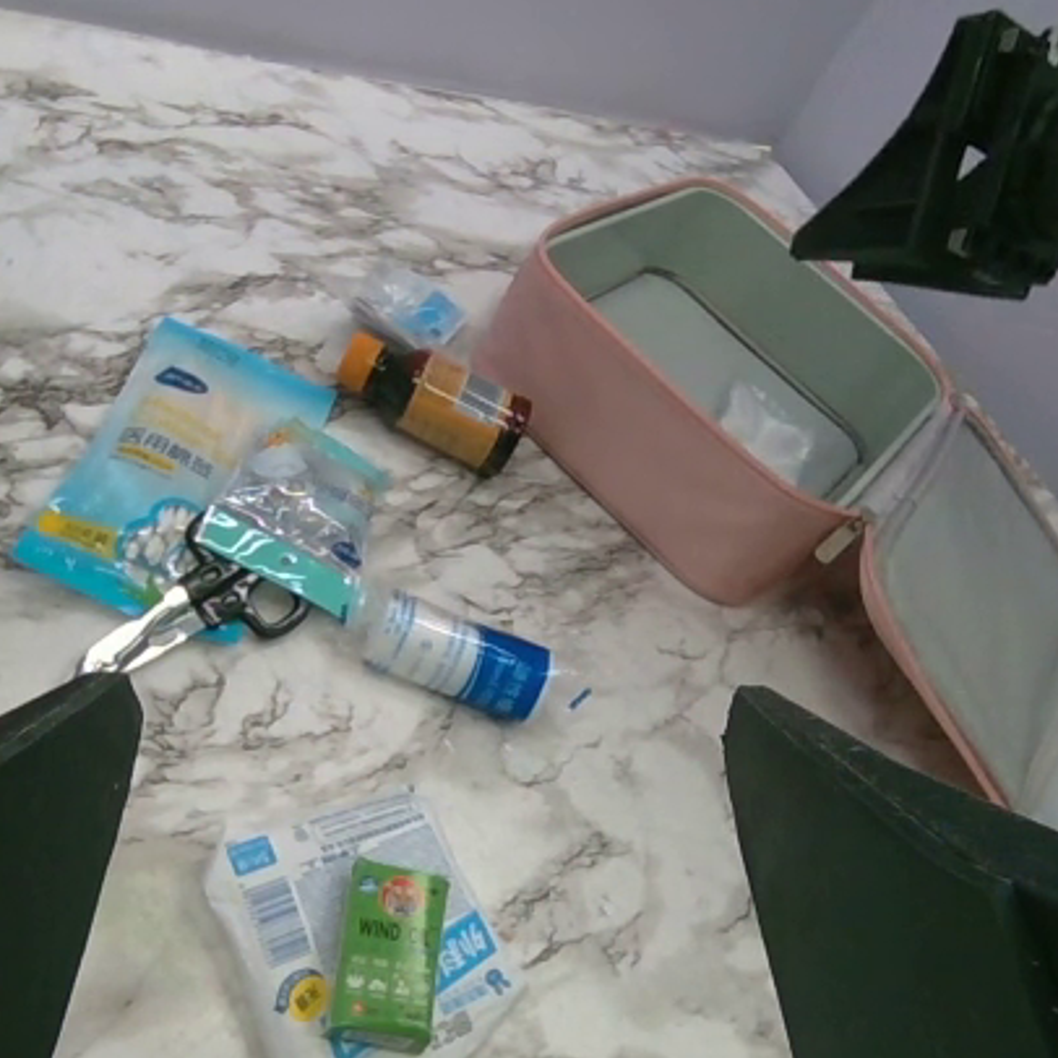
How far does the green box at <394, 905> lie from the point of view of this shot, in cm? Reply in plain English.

The green box at <394, 905> appears at a camera distance of 35 centimeters.

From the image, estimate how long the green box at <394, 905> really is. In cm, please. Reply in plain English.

Along its longest axis, the green box at <394, 905> measures 6 centimeters.

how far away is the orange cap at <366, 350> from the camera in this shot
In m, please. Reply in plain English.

The camera sees the orange cap at <366, 350> at a depth of 0.52 meters.

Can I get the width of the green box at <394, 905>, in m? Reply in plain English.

The green box at <394, 905> is roughly 0.03 meters across.

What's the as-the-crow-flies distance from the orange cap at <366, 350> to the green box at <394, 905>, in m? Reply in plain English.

The Euclidean distance from the orange cap at <366, 350> to the green box at <394, 905> measures 0.28 meters.

